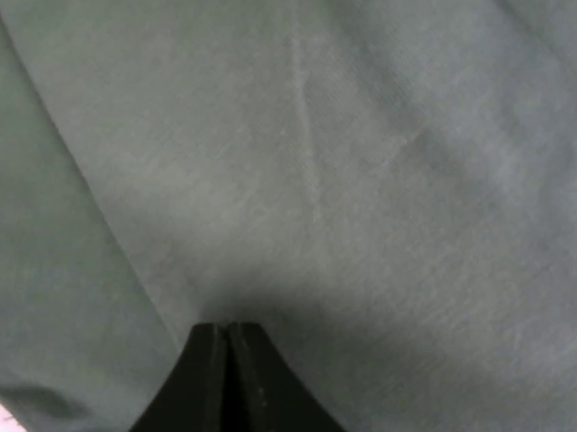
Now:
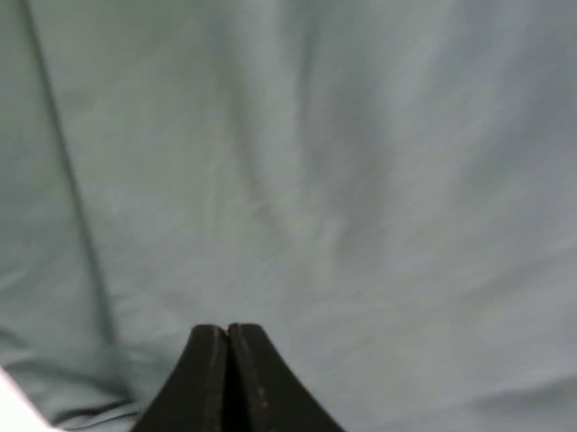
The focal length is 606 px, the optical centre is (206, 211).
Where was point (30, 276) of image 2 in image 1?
[56, 309]
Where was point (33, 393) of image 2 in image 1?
out of view
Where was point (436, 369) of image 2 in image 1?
out of view
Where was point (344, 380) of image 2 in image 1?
out of view
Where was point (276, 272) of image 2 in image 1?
[466, 263]
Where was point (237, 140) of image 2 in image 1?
[341, 12]
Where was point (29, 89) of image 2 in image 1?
out of view
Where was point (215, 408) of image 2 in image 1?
on the gripper
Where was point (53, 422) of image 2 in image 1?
out of view
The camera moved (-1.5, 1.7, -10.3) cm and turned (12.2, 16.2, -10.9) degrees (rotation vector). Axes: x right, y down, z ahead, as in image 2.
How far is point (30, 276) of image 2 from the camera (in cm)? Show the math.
Match in image 1: (56, 309)
Lens distortion: small
Corrected for the turn = (56, 309) rotated by (-12.2, -16.2, 10.9) degrees = (-195, 416)
Parallax in x = -195 - 30 = -225 px
Pixels from centre = -195 - 206 = -401 px
Depth = (focal length · move right - pixels from centre · move ahead) / parallax = (606 · (-1.5) - (-401) · (-10.3)) / (-225) = (-909 - 4130.3) / (-225) = -5039.3 / (-225) = 22.4 cm
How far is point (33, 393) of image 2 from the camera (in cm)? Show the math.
Match in image 1: out of view, so can't triangulate
Depth by eye ≈ 22.0 cm
